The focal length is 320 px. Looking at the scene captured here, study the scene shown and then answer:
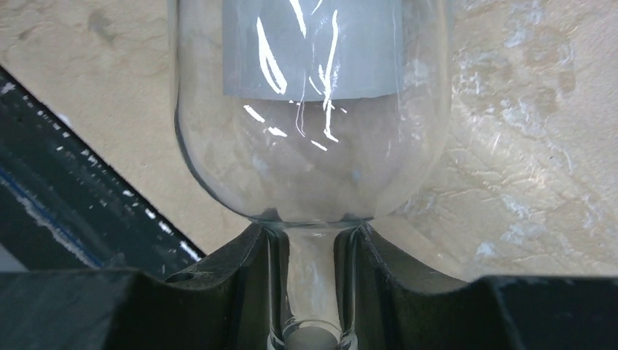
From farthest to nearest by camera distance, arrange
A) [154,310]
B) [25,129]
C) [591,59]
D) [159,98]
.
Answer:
[25,129], [159,98], [591,59], [154,310]

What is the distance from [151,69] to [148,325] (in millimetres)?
191

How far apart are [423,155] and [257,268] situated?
0.351 ft

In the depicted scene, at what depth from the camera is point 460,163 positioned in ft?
0.536

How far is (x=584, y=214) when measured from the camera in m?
0.155

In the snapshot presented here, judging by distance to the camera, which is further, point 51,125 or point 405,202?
point 51,125

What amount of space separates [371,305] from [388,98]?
0.098 metres

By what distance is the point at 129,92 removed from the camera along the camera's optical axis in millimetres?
197

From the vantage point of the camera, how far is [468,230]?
16.9 cm

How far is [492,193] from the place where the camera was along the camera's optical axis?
163 mm

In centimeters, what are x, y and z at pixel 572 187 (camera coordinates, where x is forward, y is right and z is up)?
(15.4, 12.7, -0.4)

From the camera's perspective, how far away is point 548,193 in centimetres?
15.7

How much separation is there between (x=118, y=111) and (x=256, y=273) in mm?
170

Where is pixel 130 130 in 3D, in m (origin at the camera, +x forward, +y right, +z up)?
(0.203, -0.119, 0.031)

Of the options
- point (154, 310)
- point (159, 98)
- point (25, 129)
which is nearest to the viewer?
point (154, 310)

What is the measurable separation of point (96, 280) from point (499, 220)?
178mm

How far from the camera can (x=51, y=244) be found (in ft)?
0.741

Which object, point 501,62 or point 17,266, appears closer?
point 501,62

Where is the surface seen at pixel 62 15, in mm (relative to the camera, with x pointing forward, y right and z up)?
(197, -159, 103)

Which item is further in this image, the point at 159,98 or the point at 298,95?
the point at 159,98

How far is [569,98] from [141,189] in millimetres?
247

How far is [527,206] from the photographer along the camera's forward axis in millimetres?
160

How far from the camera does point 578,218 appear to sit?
0.513 ft
